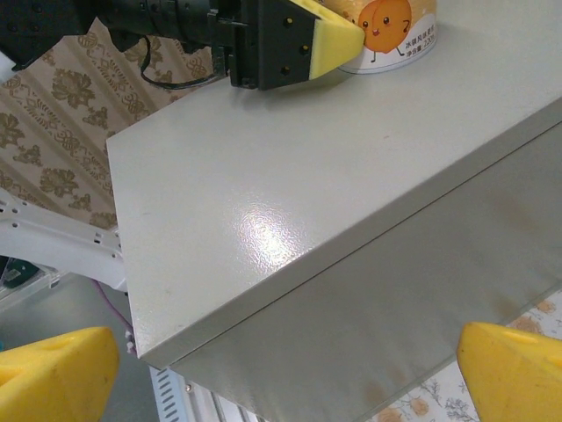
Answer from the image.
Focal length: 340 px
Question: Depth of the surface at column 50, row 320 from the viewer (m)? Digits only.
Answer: 0.671

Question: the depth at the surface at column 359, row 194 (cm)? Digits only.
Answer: 16.5

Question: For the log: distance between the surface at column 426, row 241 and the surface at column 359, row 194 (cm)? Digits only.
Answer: 5.9

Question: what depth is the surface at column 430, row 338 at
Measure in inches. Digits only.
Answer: 12.3

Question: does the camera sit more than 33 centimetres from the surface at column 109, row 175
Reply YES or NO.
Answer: YES.

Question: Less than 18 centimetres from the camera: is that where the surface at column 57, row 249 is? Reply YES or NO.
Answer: NO.

